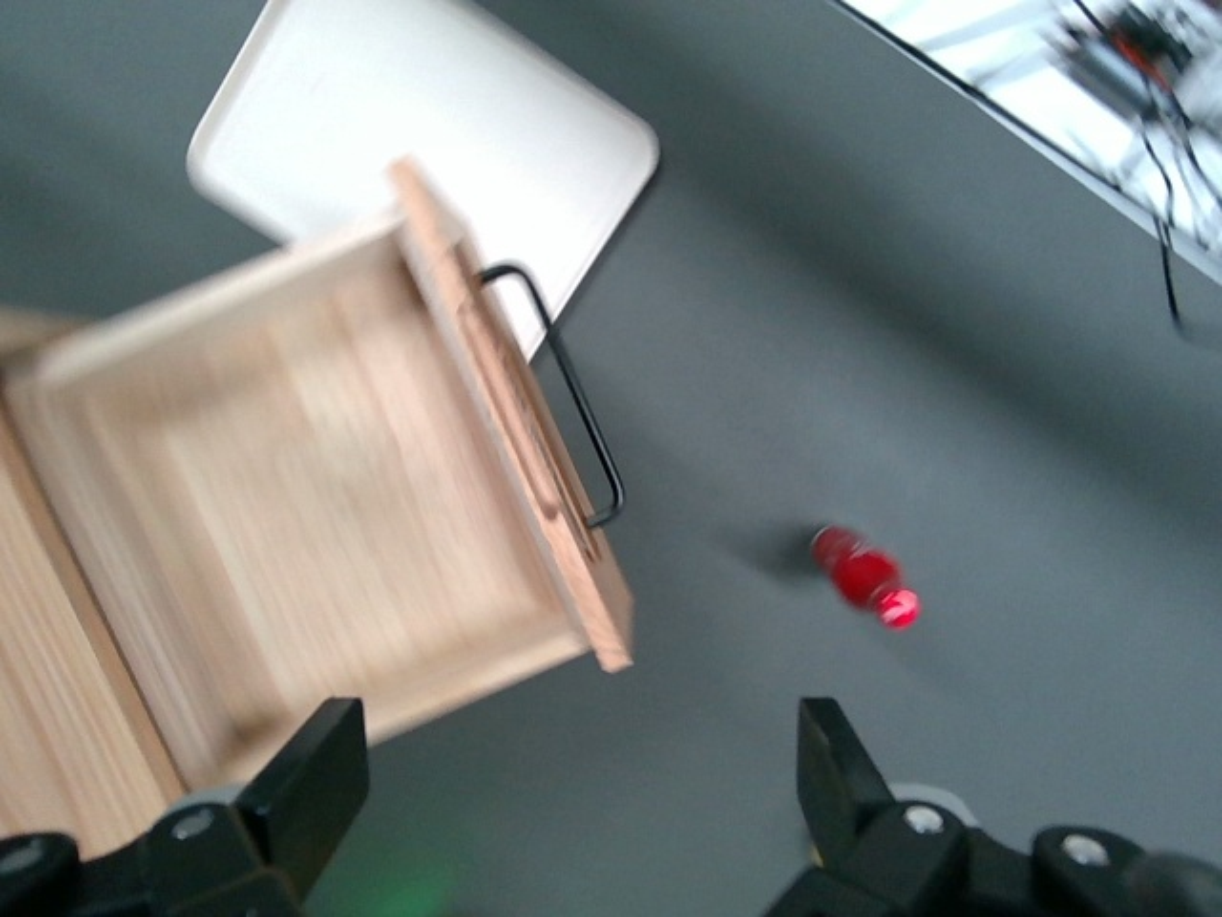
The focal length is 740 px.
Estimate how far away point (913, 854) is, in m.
0.088
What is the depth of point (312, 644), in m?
0.515
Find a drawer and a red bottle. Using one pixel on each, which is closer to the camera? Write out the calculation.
Drawer: pixel (302, 467), depth: about 50.6 cm
Red bottle: pixel (863, 572), depth: about 57.0 cm
Comparison: 50.6 < 57.0
Answer: drawer
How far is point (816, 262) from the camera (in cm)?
67.7
